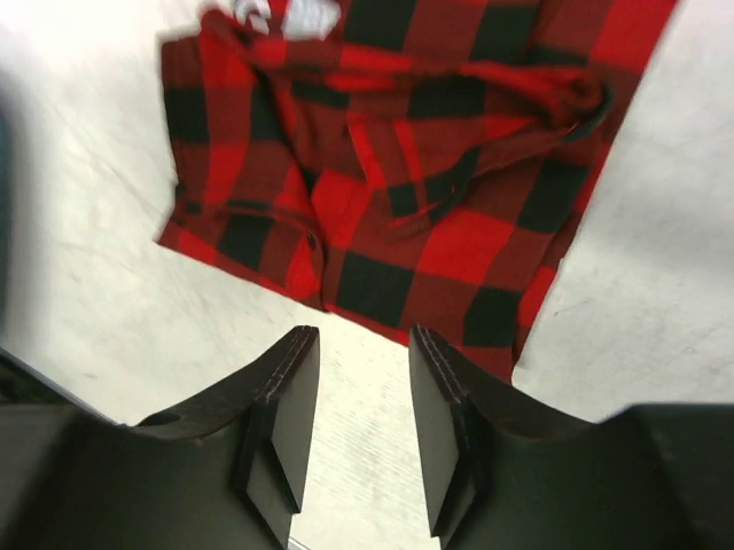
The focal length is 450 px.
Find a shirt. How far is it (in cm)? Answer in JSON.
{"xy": [403, 172], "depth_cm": 24.0}
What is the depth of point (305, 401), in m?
0.120
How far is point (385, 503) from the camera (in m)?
0.361
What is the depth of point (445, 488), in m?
0.086
